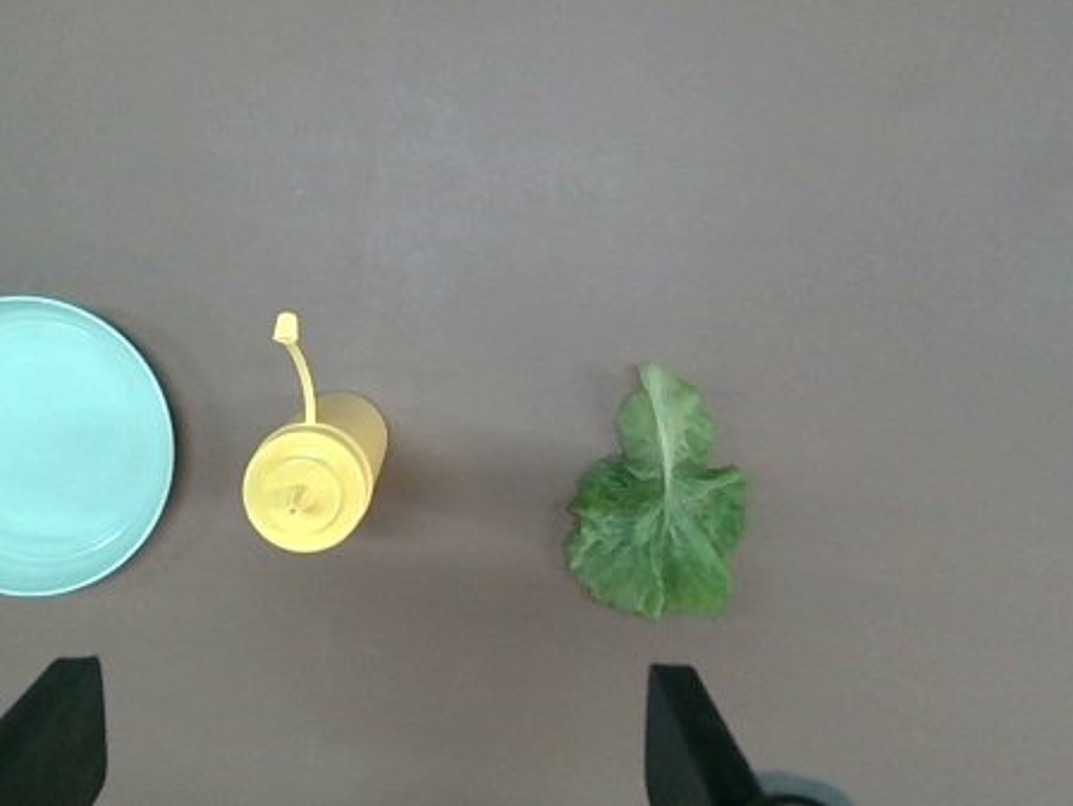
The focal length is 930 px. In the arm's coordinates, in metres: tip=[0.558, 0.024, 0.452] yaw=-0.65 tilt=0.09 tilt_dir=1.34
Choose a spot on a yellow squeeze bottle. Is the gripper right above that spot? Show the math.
Yellow squeeze bottle: at (309, 479)
Spot straight below the gripper: (447, 414)
Gap right in the picture ≈ -0.063 m
Gap up in the picture ≈ -0.014 m
Picture right, in the arm's axes = (cos(yaw), sin(yaw)) = (cos(-0.65), sin(-0.65)) = (0.796, -0.605)
Picture up, in the arm's axes = (-sin(yaw), cos(yaw)) = (0.605, 0.796)
Move = gap right × picture right + gap up × picture up = -0.063 × (0.796, -0.605) + (-0.014) × (0.605, 0.796) = (-0.059, 0.027) m
New position = tip + move = (0.558, 0.024) + (-0.059, 0.027) = (0.499, 0.051) m
Length of the move = √((-0.059)² + 0.027²) = 0.065 m
Lined up (within 0.02 m)? 0.065 ≥ 0.02, so no
